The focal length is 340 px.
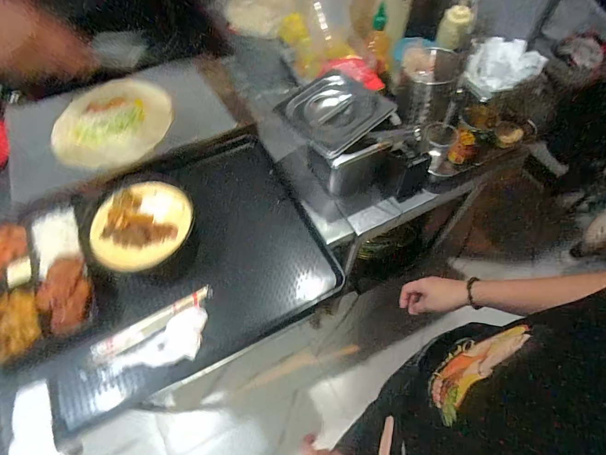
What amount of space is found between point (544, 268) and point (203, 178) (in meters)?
1.522

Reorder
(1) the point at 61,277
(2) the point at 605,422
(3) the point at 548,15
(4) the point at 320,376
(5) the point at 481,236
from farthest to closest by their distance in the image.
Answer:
1. (5) the point at 481,236
2. (4) the point at 320,376
3. (3) the point at 548,15
4. (1) the point at 61,277
5. (2) the point at 605,422

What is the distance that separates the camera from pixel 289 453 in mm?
1214

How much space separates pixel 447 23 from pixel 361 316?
39.89 inches

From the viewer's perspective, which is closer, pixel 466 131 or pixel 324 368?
pixel 466 131

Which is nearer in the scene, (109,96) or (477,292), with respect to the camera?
(477,292)

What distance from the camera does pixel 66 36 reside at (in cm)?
76.2

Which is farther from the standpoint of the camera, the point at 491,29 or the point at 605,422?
the point at 491,29

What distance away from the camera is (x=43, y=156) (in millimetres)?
724

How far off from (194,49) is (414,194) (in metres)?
0.651

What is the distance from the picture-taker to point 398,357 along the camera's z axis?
1.305 meters

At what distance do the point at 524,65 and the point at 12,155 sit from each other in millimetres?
1077

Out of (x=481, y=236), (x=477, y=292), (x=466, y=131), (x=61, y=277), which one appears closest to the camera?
(x=477, y=292)

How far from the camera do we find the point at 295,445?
1224mm

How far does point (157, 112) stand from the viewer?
29.32 inches

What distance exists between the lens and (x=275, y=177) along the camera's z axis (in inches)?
29.04

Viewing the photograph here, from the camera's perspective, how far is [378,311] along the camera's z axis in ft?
4.472

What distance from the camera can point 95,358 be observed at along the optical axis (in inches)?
21.95

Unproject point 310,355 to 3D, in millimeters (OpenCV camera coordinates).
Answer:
(30, 505, 1347)

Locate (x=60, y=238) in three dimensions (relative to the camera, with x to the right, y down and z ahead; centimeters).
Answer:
(-44.6, 2.1, 63.0)

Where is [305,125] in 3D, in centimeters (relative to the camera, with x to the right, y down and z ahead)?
(0.5, -18.7, 63.2)

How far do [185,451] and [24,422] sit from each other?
847 mm

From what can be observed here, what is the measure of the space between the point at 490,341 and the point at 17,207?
825 millimetres
